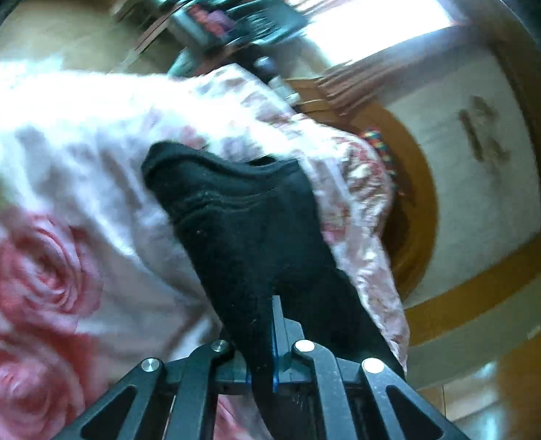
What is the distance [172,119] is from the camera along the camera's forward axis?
14.3 centimetres

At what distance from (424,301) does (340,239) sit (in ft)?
7.250

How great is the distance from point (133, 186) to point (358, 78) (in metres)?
1.783

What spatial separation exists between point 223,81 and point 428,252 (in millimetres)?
2162

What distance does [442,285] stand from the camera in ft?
6.016

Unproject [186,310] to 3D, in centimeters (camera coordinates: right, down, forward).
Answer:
(-4.6, 4.8, 10.8)

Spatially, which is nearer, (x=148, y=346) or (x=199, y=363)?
(x=199, y=363)

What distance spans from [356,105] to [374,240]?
3.390 ft

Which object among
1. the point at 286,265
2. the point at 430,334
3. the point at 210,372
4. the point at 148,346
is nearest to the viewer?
the point at 210,372

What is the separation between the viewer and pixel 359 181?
4.073 feet

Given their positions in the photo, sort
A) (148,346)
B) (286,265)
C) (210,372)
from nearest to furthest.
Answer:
(210,372)
(148,346)
(286,265)

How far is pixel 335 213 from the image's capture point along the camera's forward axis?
1.875ft

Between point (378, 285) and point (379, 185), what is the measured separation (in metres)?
0.869

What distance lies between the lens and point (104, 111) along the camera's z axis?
0.097 meters

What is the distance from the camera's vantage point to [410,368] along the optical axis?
54.01 inches

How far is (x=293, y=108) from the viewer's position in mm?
1586

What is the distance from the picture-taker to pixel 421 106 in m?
1.381

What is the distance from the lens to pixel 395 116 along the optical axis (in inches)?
57.46

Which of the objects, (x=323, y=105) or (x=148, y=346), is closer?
(x=148, y=346)

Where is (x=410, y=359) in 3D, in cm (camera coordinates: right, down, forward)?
(117.6, 109.9, 132.0)

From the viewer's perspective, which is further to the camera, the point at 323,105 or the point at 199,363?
the point at 323,105

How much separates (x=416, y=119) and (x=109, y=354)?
6.829 ft

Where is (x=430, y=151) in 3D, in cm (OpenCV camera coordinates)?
(134.9, -61.1, 148.7)
